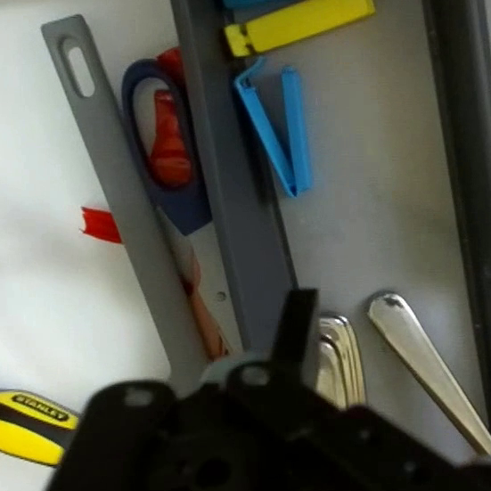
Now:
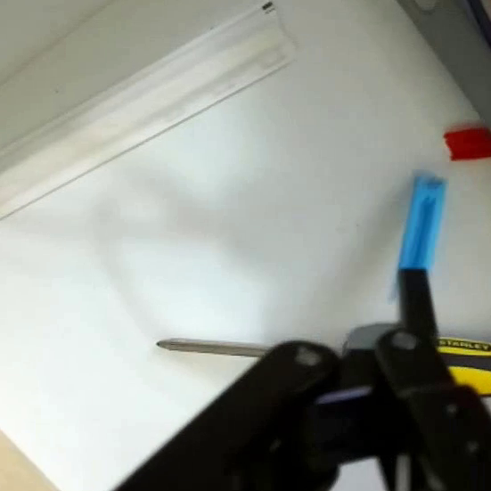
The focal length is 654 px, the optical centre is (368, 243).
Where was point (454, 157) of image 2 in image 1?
[86, 230]
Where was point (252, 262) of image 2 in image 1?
out of view
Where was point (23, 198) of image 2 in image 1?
out of view
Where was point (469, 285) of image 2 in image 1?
[69, 353]
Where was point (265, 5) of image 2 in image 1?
out of view
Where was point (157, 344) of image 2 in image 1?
out of view
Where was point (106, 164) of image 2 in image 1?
out of view
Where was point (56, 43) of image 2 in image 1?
out of view
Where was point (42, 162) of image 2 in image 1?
out of view
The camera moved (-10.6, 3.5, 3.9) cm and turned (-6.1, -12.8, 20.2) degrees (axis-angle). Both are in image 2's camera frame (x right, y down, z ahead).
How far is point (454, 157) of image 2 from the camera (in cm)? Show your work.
Match in image 1: (86, 230)
Lens distortion: small
With the camera's turn undone = (86, 230) rotated by (6.1, 12.8, -20.2) degrees = (244, 232)
Shift in x = 244 - 454 = -210 px
Pixels from centre = 244 - 368 = -124 px
Depth = (focal length * move right - pixels from centre * move ahead) / shift = (654 * (-10.6) - (-124) * 3.9) / (-210) = (-6932.4 - (-483.6)) / (-210) = -6448.8 / (-210) = 30.7 cm
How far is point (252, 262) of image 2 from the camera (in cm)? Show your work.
Match in image 1: out of view, so can't triangulate
Estimated depth ≈ 33.6 cm
